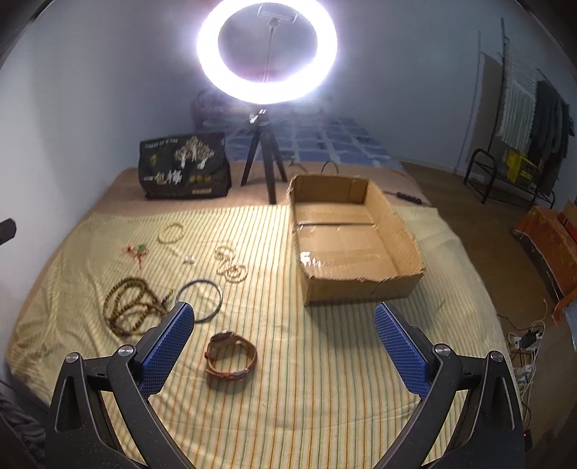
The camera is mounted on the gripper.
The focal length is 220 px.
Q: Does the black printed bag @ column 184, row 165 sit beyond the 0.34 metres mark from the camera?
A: Yes.
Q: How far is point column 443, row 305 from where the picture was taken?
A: 0.272 metres.
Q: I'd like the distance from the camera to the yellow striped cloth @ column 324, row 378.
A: 0.209 metres.
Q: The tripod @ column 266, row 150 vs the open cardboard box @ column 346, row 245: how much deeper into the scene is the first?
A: 0.074 metres.
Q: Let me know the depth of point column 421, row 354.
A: 0.063 metres.
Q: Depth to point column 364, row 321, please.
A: 0.263 metres.
